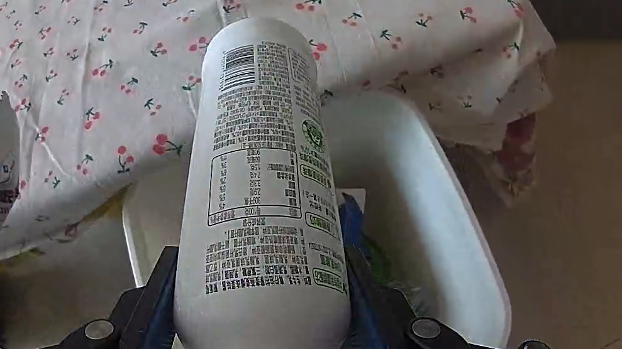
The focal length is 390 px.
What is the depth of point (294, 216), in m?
0.097
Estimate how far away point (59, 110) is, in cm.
25.2
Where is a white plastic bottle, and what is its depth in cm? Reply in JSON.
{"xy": [261, 278], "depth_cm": 8.5}
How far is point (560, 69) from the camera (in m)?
0.519
